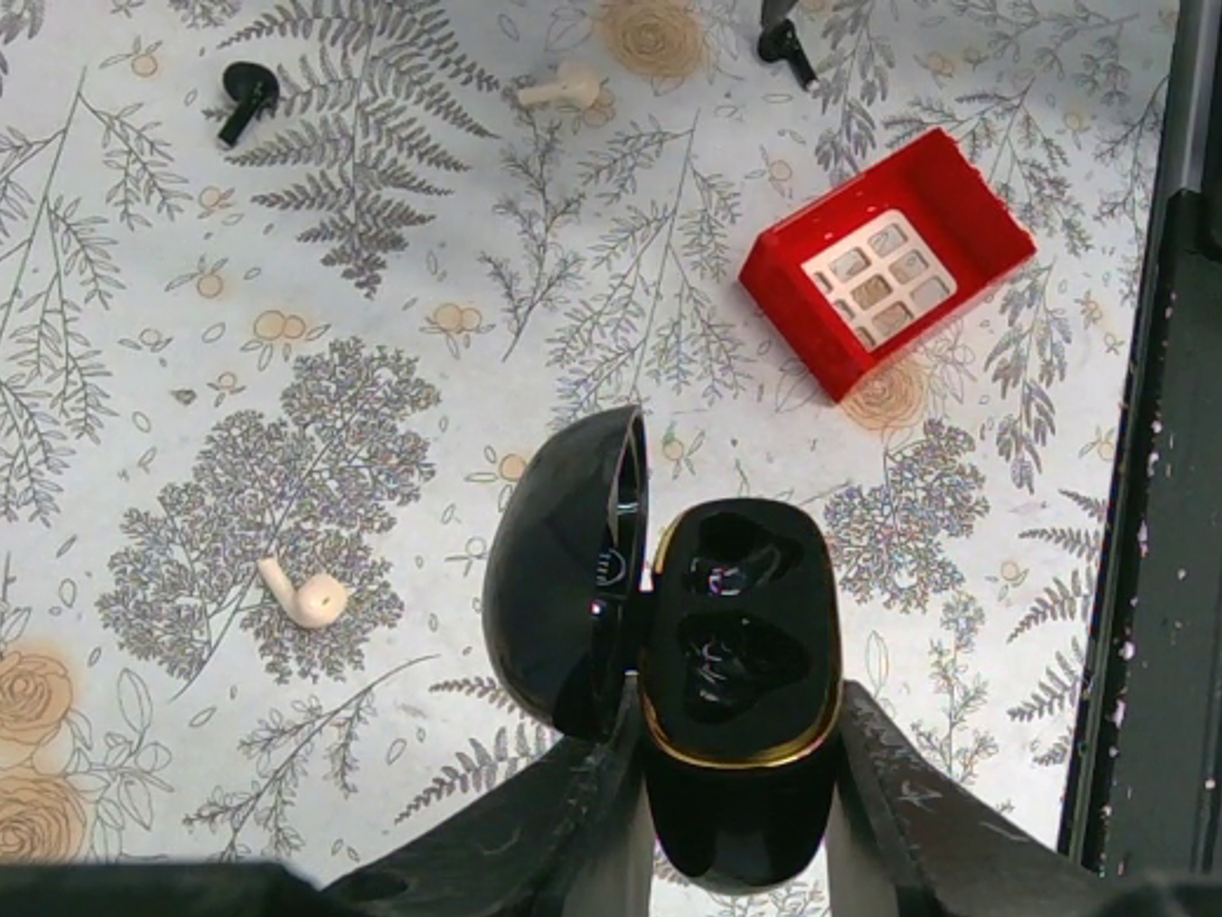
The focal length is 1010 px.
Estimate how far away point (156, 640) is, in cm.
31.7
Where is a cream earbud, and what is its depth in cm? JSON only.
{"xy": [316, 600], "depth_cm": 32.4}
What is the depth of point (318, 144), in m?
0.367
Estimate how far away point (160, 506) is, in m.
0.326
